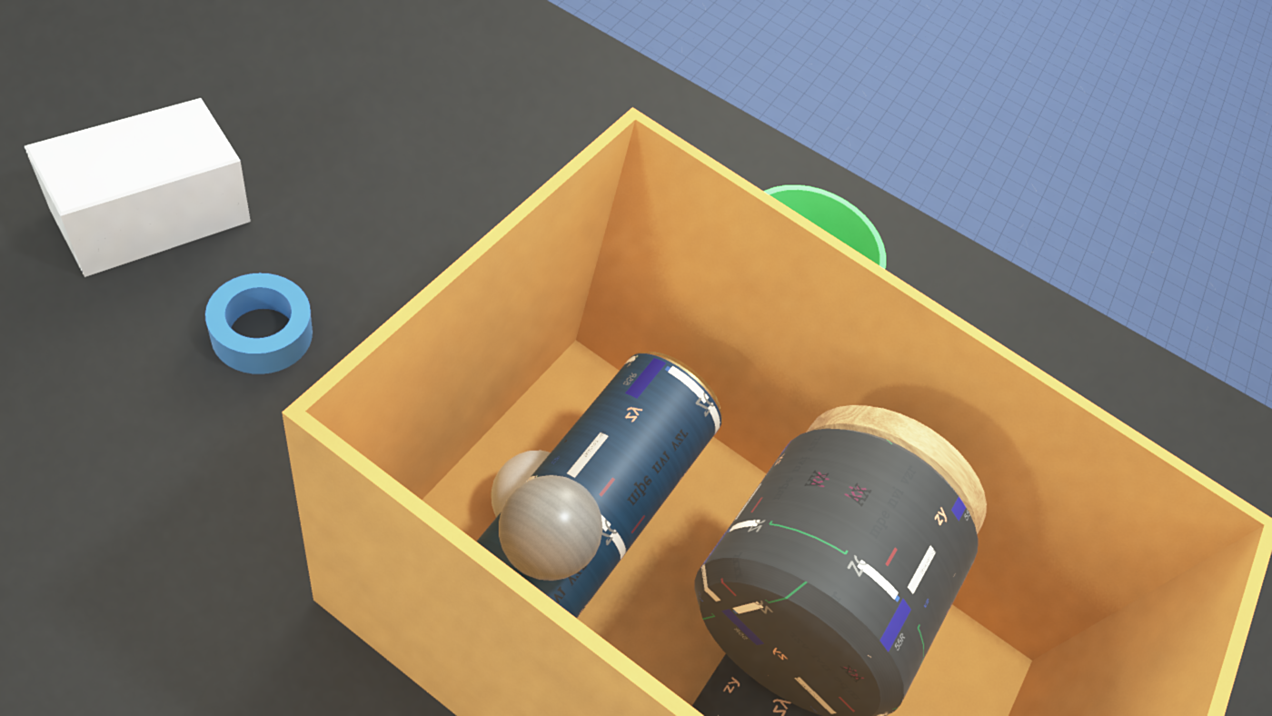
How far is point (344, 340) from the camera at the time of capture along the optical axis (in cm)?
53.9

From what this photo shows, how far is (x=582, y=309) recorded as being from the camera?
21.23 inches

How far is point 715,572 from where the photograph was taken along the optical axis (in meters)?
0.369

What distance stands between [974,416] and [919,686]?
15.1cm

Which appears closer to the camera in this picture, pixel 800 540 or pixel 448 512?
pixel 800 540

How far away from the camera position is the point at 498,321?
17.06 inches

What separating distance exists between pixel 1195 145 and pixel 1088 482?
68.58 inches

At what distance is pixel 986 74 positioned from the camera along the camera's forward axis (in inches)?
73.26

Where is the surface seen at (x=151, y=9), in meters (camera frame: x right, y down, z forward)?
(-0.307, -0.221, 0.643)

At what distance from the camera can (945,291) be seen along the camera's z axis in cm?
64.7

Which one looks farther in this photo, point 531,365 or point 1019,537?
point 531,365

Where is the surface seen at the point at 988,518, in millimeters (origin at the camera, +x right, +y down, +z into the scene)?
(161, 73, 463)

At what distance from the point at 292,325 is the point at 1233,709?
1.716ft

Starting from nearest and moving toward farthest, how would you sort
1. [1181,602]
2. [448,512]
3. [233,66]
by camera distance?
[1181,602]
[448,512]
[233,66]

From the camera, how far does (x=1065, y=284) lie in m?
1.598

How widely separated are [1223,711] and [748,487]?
0.248 metres

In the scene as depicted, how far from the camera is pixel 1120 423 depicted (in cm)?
39.0
